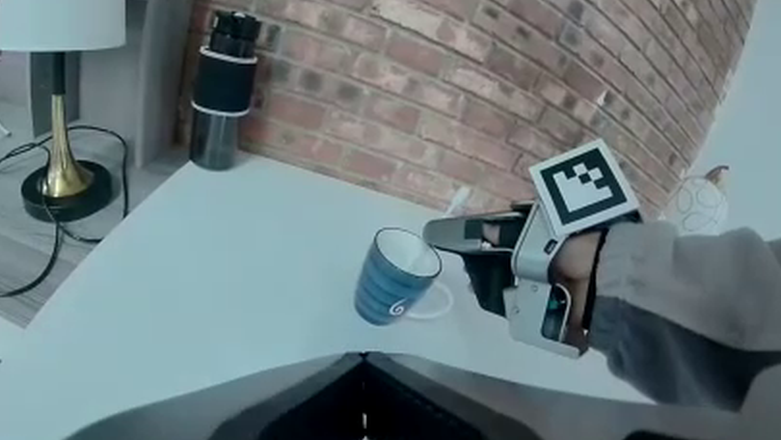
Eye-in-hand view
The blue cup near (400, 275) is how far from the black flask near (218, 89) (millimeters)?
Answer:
360 millimeters.
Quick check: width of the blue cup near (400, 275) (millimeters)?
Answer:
66 millimeters.
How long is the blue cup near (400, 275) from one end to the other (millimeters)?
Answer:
111 millimeters.
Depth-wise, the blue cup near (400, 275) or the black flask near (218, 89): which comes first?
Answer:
The blue cup.
